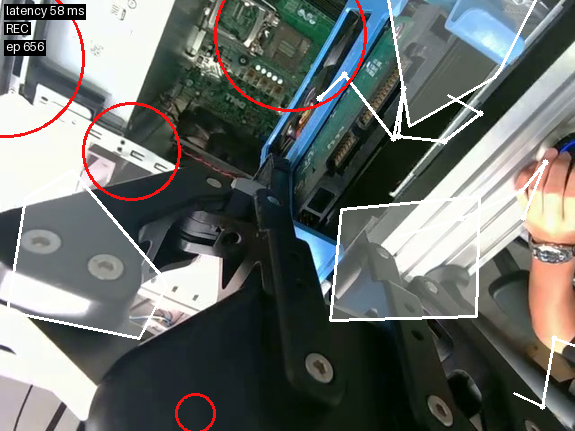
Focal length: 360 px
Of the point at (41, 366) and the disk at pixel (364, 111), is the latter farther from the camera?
yes
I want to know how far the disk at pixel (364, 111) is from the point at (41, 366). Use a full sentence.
The real-world distance between the disk at pixel (364, 111) and the point at (41, 366) is approximately 105 mm.
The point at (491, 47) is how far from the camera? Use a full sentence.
Looking through the camera, the point at (491, 47) is about 94 mm away.
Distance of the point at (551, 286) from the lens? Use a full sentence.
Relative to the camera, the point at (551, 286) sits at a depth of 579 mm.
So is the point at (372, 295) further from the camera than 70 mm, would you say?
yes
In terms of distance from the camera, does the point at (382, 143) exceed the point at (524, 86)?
no
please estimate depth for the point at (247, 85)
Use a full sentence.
The distance from the camera to the point at (247, 85) is 423 mm.
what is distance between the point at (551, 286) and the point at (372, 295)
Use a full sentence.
In the real scene, the point at (551, 286) and the point at (372, 295) are separated by 634 mm, point to point.
